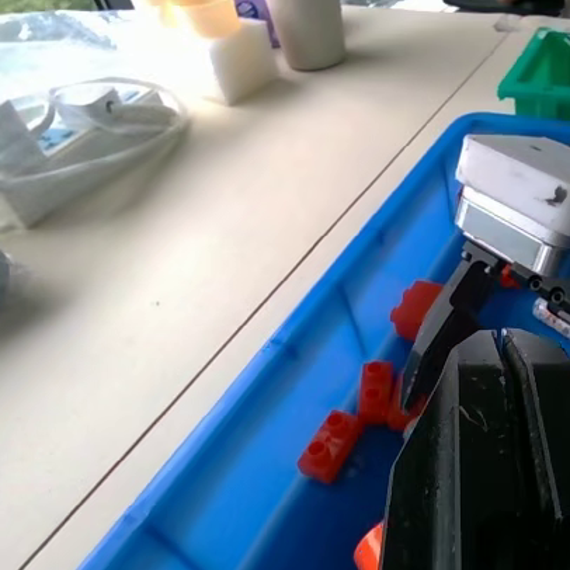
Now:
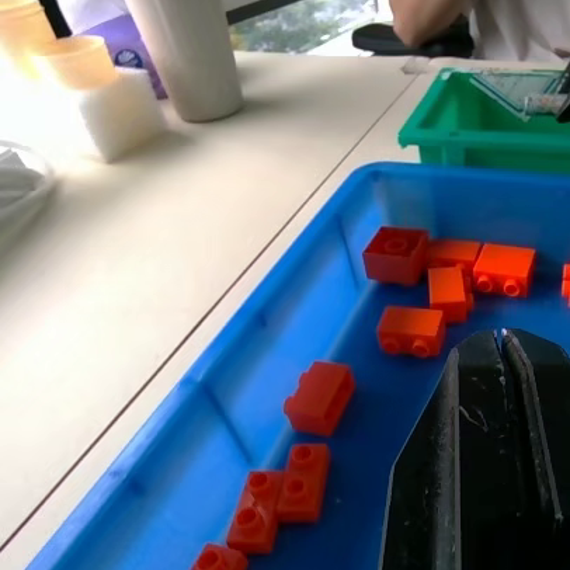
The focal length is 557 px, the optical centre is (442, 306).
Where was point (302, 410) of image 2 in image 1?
[404, 321]
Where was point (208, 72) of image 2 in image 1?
[318, 24]
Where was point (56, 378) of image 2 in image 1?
[200, 282]
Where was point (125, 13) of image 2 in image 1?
out of view
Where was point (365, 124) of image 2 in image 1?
[459, 78]
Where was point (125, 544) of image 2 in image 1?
[281, 394]
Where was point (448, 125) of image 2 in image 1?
[542, 80]
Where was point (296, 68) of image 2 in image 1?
[394, 22]
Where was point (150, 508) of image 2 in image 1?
[298, 372]
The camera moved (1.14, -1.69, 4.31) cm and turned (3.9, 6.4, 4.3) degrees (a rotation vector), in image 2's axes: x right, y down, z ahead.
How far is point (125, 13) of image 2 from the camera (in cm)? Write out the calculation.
Same point in image 1: out of view, so can't triangulate
Depth ≈ 50.7 cm
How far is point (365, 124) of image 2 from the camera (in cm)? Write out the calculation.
Same point in image 1: (459, 78)
Lens distortion: small
With the camera's turn undone = (459, 78) rotated by (-3.9, -6.4, -4.3) degrees = (382, 122)
Shift in x = 382 - 365 = 17 px
Pixels from centre = 382 - 442 = -60 px
Depth = (focal length × move right - pixels from centre × move ahead) / shift = (557 × 1.14 - (-60) × 4.31) / 17 = (634.98 - (-258.6)) / 17 = 893.58 / 17 = 52.6 cm
